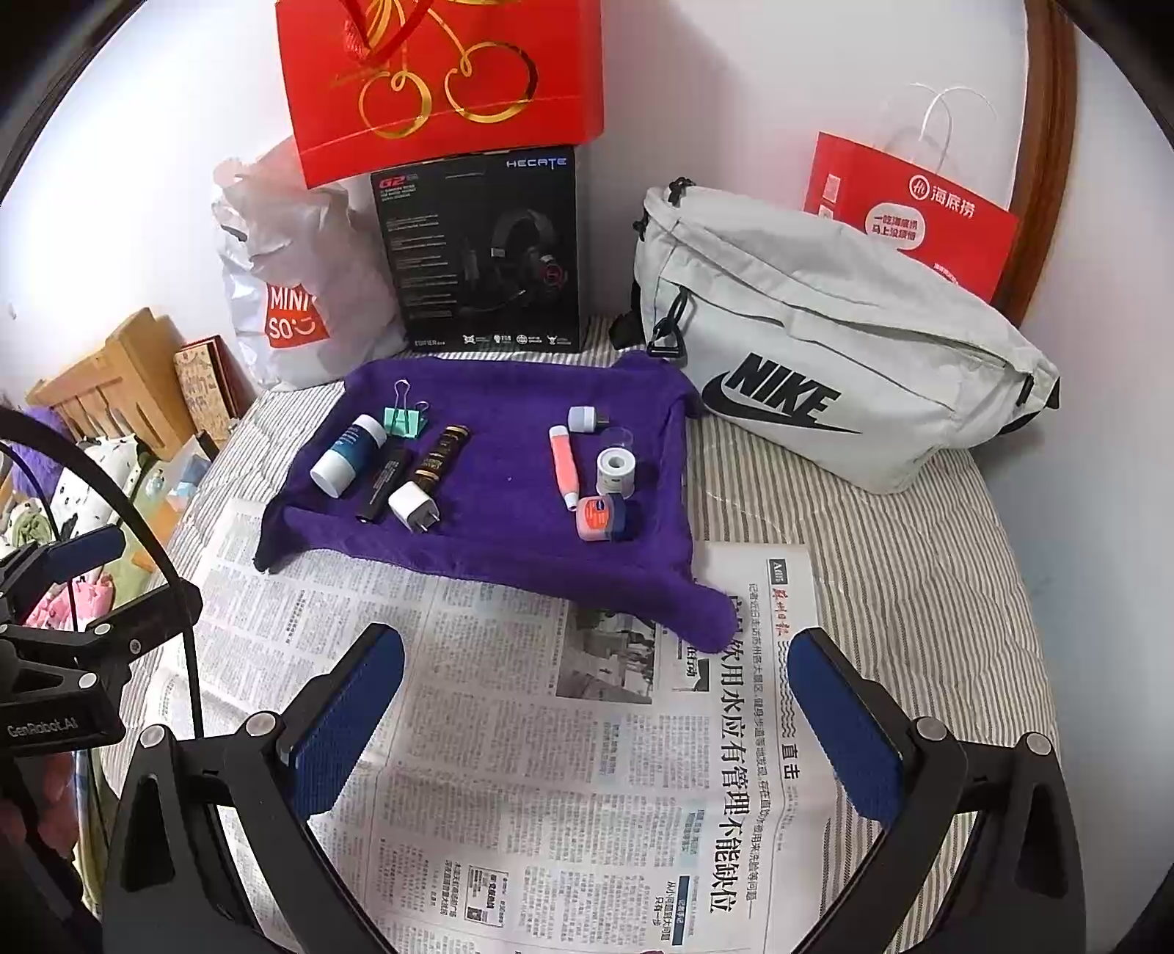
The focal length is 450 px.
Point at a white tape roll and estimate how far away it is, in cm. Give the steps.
Position in the image: (617, 461)
Edges: (615, 493), (617, 447)
Size in the image = sqrt((617 - 615)**2 + (493 - 447)**2) = 46 px
Actual size ~ 3.5 cm
Distance from the camera = focal length * actual size / size in the image = 450 * 3.5 / 46 = 34.2 cm
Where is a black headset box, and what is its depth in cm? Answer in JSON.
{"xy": [483, 230], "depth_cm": 37.6}
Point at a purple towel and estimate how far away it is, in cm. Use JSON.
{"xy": [507, 528], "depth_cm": 33.6}
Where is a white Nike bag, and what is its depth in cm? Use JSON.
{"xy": [808, 332], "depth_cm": 31.4}
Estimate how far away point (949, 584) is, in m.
0.296
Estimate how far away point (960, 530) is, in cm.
33.0
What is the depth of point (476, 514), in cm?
34.5
